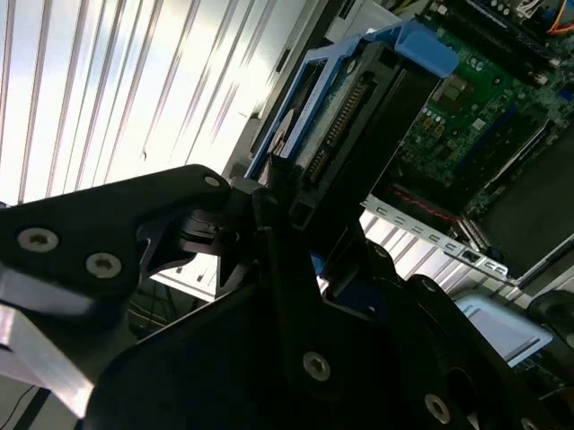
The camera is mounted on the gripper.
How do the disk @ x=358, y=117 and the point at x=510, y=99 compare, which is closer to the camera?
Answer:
Comparing how far the disk @ x=358, y=117 and the point at x=510, y=99 are from the camera, the nearer is the disk @ x=358, y=117.
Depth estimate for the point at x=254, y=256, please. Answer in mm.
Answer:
Relative to the camera, the point at x=254, y=256 sits at a depth of 95 millimeters.
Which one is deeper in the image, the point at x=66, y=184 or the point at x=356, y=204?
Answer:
Seen from the camera, of the point at x=356, y=204 and the point at x=66, y=184 the further one is the point at x=66, y=184.
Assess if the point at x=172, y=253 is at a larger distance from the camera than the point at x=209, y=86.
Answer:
nope
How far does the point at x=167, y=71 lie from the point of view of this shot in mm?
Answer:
From the look of it, the point at x=167, y=71 is 461 millimeters from the camera.
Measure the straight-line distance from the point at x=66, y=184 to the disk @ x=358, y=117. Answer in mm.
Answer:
The direct distance between the point at x=66, y=184 and the disk @ x=358, y=117 works out to 580 millimeters.
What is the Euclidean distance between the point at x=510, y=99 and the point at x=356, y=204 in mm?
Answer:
The actual distance between the point at x=510, y=99 and the point at x=356, y=204 is close to 431 millimeters.
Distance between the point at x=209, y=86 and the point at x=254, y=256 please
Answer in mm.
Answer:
The estimated distance from the point at x=254, y=256 to the point at x=209, y=86 is 426 millimeters.
